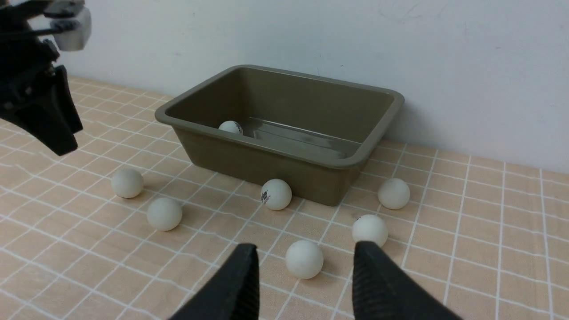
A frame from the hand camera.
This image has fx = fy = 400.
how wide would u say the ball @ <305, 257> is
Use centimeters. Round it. Something like 4 centimeters.
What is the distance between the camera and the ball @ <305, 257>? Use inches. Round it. 16 inches from the camera.
